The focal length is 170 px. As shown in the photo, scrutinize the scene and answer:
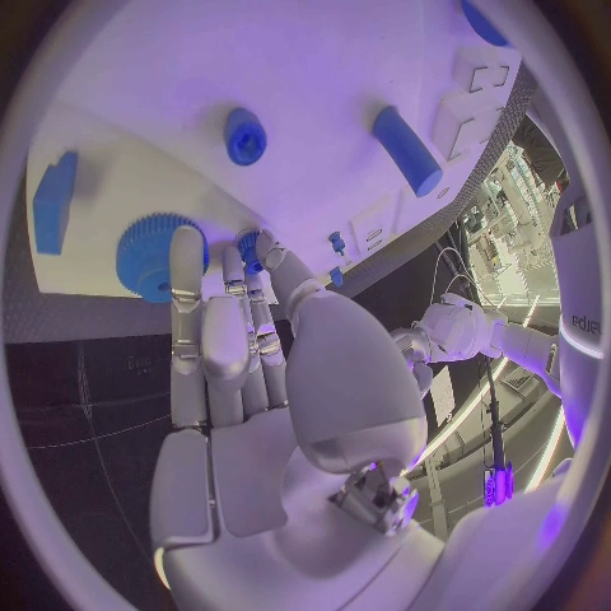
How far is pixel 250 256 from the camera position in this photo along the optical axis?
0.12m

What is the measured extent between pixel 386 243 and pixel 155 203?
33.3 cm

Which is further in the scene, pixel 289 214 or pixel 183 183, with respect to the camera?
pixel 289 214

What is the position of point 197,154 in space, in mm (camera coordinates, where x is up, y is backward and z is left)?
(48, -51, 41)

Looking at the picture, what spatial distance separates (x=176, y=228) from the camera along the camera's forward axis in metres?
0.07

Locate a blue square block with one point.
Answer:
(54, 200)

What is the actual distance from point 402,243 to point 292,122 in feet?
1.26

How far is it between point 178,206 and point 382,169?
0.14 meters

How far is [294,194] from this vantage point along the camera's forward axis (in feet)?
0.33

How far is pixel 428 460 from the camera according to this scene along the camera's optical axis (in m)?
1.85

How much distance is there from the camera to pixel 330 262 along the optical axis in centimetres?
25.1

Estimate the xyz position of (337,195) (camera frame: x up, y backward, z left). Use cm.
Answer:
(6.9, -12.2, -3.0)

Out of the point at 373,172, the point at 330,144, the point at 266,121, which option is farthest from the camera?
the point at 373,172

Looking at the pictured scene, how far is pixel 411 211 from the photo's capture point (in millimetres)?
204

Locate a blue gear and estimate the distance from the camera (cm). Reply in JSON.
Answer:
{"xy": [152, 256], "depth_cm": 7.2}

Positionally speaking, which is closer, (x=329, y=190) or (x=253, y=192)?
(x=253, y=192)

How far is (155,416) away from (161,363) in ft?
0.58

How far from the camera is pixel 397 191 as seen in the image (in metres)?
0.15

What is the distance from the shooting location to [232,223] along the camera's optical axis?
0.11 m
